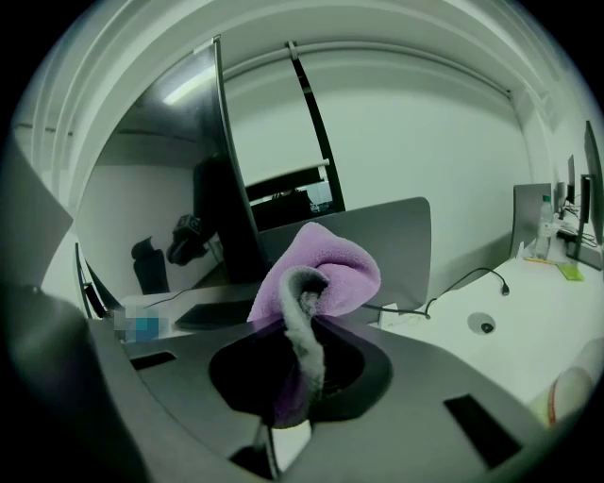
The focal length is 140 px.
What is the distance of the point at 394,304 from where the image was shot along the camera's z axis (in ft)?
0.817

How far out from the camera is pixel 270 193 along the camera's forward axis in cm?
49.7

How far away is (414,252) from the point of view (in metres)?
0.220

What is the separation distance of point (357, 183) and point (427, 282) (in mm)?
378

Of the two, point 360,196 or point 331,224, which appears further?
point 360,196

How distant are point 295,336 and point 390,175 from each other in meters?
0.569

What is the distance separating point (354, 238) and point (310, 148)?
1.365 ft

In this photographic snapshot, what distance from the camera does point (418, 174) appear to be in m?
0.435

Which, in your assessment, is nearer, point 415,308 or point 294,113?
point 415,308

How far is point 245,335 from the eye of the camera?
0.060 metres

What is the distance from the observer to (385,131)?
41.0 centimetres

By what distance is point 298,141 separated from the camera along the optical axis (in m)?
0.458

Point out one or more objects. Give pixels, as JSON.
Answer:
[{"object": "cloth", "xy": [326, 269]}]

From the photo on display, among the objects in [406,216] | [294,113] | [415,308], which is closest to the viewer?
[406,216]

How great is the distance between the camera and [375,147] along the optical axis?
1.407 feet

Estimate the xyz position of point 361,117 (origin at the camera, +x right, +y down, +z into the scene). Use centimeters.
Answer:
(20.8, -46.2, 40.8)

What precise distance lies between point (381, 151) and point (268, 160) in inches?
16.39

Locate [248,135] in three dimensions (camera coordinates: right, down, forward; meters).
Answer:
(-0.220, -0.415, 0.457)
